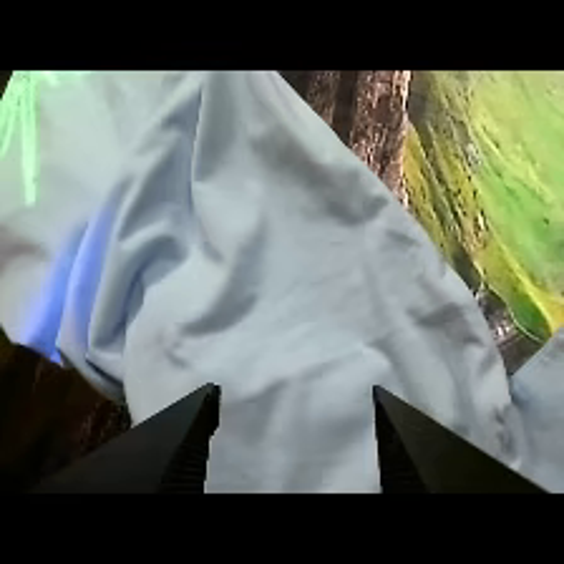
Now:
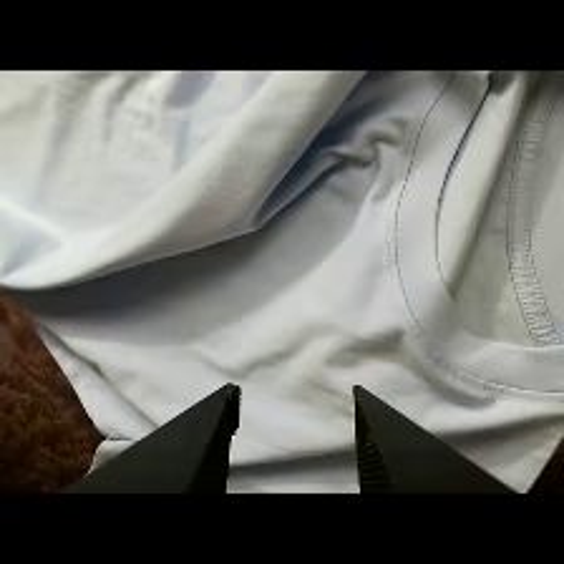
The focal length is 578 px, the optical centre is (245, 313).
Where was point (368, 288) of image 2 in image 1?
out of view
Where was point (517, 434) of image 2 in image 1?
out of view
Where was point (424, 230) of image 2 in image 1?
out of view
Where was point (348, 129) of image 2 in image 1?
out of view
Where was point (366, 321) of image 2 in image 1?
out of view
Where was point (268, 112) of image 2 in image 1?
out of view
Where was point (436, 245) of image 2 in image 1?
out of view
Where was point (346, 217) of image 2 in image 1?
out of view
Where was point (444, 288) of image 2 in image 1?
out of view
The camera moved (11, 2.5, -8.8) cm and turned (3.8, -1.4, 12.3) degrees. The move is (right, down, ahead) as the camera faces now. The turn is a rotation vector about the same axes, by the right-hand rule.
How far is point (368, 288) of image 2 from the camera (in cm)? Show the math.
Same point in image 1: out of view, so can't triangulate
Estimated depth ≈ 32.3 cm
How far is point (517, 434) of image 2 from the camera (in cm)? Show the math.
Same point in image 1: out of view, so can't triangulate
Estimated depth ≈ 29.4 cm
